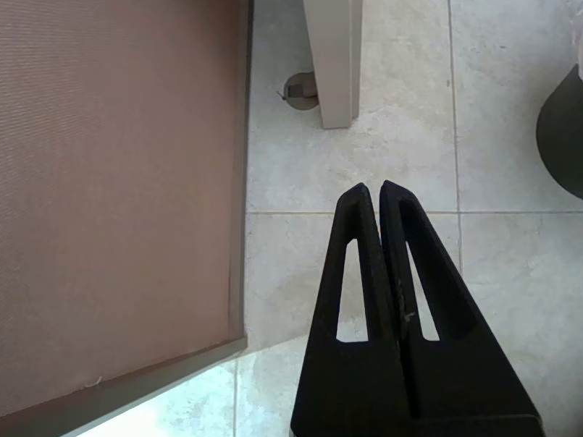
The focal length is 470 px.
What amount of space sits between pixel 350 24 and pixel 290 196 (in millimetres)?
306

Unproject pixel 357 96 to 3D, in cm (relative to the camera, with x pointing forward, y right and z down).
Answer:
(64.0, 9.1, -16.8)

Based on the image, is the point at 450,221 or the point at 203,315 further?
the point at 450,221

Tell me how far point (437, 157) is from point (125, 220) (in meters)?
0.45

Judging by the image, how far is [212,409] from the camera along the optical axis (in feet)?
2.11

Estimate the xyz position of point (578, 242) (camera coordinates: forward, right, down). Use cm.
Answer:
(60.9, 39.6, 3.3)

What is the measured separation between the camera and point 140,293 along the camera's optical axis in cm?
38.1

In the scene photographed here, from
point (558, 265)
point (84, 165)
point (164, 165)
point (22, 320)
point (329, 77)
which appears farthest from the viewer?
point (558, 265)

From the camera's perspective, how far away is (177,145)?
0.46 m

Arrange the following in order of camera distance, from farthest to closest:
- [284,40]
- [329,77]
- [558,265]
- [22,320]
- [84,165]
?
[284,40], [558,265], [329,77], [84,165], [22,320]

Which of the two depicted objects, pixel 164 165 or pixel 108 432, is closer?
pixel 164 165

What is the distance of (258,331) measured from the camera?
2.142 feet

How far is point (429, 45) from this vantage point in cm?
69.5

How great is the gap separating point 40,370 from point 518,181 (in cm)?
60.3

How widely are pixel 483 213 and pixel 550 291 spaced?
0.451 feet

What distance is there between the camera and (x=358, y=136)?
2.234ft

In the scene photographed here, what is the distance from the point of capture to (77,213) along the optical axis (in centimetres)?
30.4

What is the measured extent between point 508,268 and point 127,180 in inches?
19.68

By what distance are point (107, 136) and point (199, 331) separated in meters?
0.25

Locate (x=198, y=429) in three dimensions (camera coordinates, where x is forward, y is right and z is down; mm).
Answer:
(642, -123, 284)

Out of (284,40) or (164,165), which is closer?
(164,165)

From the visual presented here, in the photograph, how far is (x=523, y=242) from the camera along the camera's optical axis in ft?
2.03

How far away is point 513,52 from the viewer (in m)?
0.68
